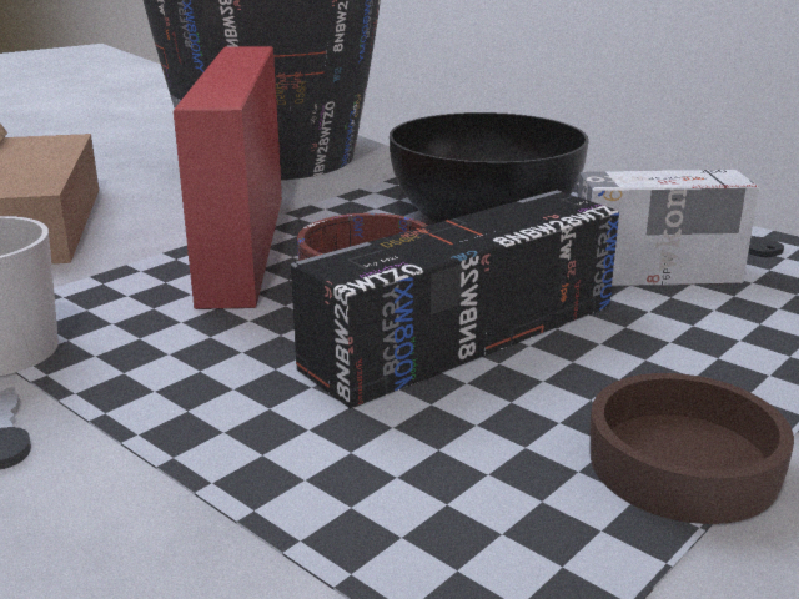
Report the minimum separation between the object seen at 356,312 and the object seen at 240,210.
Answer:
Approx. 2.3 inches.
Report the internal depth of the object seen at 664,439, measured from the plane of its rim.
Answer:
Approx. 0.5 inches.
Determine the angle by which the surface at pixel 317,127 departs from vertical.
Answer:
Approx. 12°.
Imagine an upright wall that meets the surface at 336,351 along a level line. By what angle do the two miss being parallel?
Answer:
Approx. 0°.
